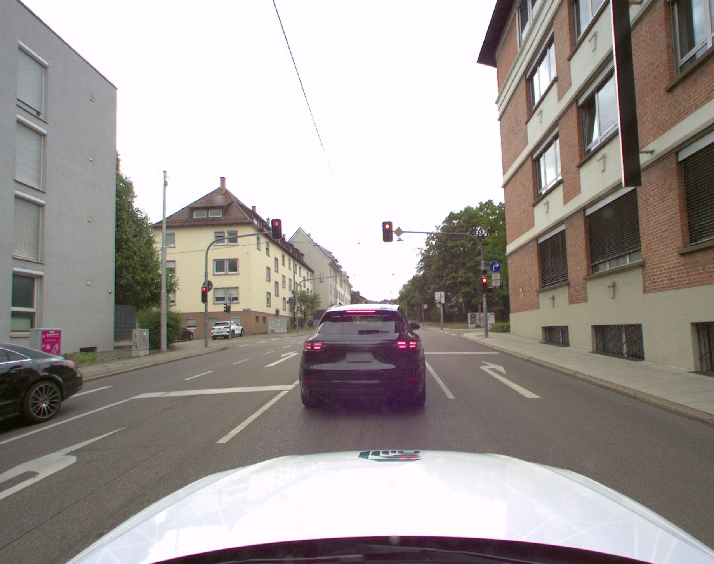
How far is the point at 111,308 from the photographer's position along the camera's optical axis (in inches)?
733

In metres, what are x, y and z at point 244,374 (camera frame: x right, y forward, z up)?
(-2.88, 9.83, -2.39)

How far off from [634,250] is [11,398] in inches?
524

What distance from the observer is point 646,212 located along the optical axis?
8881mm

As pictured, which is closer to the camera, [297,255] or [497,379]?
[497,379]

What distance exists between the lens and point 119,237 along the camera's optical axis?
66.4ft

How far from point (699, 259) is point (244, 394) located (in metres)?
9.58

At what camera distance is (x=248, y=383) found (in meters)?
8.49

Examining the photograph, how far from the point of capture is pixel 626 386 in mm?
6341

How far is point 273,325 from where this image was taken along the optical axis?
3902cm

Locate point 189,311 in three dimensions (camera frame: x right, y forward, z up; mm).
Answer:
(-16531, 38745, -3023)

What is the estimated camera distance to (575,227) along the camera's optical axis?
12348 mm

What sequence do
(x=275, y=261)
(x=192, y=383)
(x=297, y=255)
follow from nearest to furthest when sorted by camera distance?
1. (x=192, y=383)
2. (x=275, y=261)
3. (x=297, y=255)

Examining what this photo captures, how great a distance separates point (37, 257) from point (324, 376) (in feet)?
50.3

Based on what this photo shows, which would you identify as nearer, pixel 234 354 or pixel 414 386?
pixel 414 386

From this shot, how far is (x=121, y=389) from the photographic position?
9.04 m

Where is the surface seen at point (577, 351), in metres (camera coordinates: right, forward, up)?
(6.97, 11.25, -2.17)

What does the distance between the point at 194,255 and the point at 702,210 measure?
130 feet

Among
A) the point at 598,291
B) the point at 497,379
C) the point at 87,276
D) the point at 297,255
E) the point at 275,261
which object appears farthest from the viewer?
the point at 297,255

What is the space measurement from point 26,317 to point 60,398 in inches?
428

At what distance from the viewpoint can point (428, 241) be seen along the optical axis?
151 feet

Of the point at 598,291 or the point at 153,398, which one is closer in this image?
the point at 153,398

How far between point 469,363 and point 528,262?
8.38 metres
